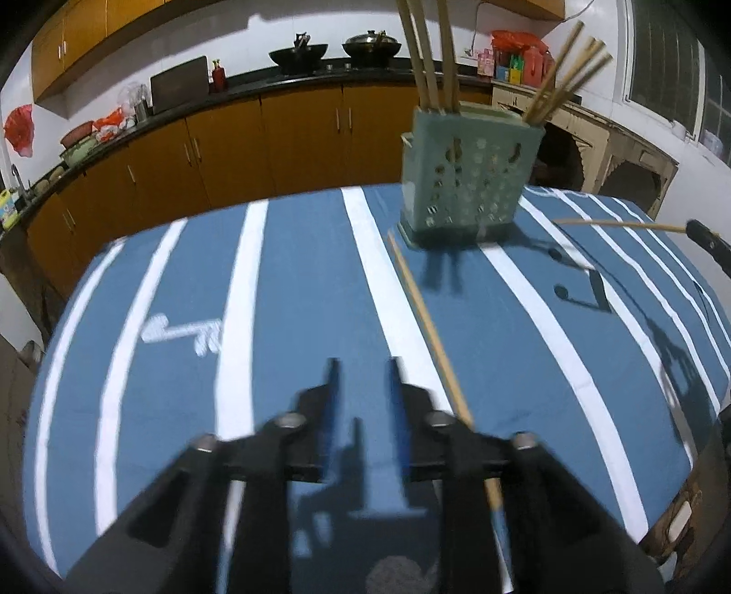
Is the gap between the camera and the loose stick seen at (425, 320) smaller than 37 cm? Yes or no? Yes.
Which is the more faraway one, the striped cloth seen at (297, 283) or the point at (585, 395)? The striped cloth seen at (297, 283).
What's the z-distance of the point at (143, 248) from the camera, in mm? About 305 mm.
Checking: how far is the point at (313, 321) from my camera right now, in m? About 0.220 m.
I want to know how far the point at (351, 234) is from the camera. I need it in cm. About 30.1 cm.
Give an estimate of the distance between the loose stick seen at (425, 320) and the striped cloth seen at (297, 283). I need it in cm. About 11.8 cm.
